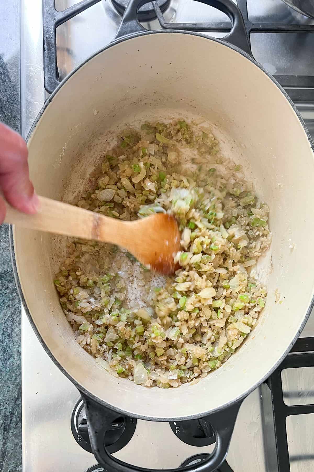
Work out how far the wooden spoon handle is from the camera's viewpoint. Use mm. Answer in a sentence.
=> Along the camera's viewing axis, the wooden spoon handle is 409 mm out.
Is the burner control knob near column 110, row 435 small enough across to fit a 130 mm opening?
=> yes
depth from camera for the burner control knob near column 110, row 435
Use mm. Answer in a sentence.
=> The burner control knob near column 110, row 435 sits 483 mm from the camera.
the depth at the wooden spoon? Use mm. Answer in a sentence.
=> From the lens, the wooden spoon is about 456 mm away.
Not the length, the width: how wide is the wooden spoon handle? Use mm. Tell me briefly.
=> The wooden spoon handle is roughly 24 mm across.
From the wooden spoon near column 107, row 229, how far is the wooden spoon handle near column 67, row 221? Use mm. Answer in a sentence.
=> The distance of the wooden spoon near column 107, row 229 from the wooden spoon handle near column 67, row 221 is about 55 mm.
